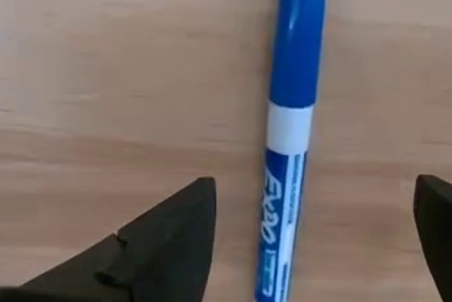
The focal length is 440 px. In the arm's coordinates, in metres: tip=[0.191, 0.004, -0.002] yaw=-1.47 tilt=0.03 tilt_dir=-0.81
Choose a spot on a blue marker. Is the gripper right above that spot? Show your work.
Blue marker: at (300, 7)
Where the gripper would land: (314, 164)
Offset right in the image ≈ -0.006 m
Offset up in the image ≈ 0.045 m
Image right, in the arm's axes = (cos(yaw), sin(yaw)) = (cos(-1.47), sin(-1.47)) = (0.101, -0.995)
Image up, in the arm's axes = (-sin(yaw), cos(yaw)) = (0.995, 0.101)
Move = offset right × image right + offset up × image up = -0.006 × (0.101, -0.995) + 0.045 × (0.995, 0.101) = (0.044, 0.011) m
Goal = tip + move = (0.191, 0.004) + (0.044, 0.011) = (0.235, 0.015) m
Length of the move = √(0.044² + 0.011²) = 0.045 m
Lined up (within 0.02 m)? 0.045 ≥ 0.02, so no
